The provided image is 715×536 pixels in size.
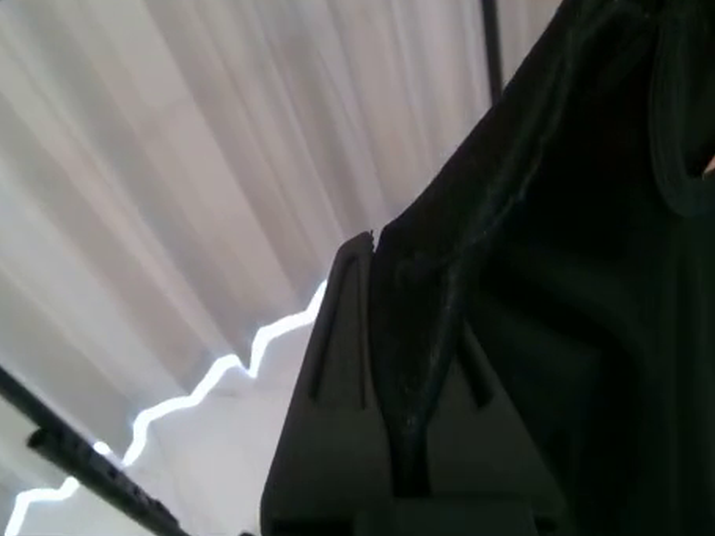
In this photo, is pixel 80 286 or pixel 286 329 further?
pixel 286 329

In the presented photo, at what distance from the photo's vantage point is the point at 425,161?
5.181ft

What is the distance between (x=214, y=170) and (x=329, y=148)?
1.041ft

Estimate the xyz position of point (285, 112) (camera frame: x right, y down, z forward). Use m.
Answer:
(-0.176, -0.377, 1.228)

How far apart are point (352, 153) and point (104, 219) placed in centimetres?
65.5

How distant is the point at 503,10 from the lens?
1.48 meters

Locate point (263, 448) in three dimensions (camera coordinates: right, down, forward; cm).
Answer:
(-23.9, 45.6, 128.0)

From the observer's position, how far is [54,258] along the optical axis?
1074 mm

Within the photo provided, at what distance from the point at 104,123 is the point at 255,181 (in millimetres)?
379

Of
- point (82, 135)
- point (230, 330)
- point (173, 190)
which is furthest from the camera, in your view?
point (230, 330)

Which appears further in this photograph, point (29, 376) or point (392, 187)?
point (392, 187)

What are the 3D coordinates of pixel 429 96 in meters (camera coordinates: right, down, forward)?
(0.204, -0.489, 1.464)

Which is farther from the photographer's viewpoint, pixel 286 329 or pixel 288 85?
pixel 286 329

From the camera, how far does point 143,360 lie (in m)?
1.34

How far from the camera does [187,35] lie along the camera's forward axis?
3.320 ft

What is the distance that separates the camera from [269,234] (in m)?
1.37

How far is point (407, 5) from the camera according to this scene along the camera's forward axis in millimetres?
1264

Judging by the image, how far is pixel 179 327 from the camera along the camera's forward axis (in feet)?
4.45

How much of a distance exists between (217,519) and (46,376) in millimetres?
527

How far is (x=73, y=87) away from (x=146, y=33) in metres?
0.17

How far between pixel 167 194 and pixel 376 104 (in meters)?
0.59

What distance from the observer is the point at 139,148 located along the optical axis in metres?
1.07

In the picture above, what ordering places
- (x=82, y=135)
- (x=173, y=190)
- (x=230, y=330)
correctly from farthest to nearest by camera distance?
(x=230, y=330) > (x=173, y=190) > (x=82, y=135)
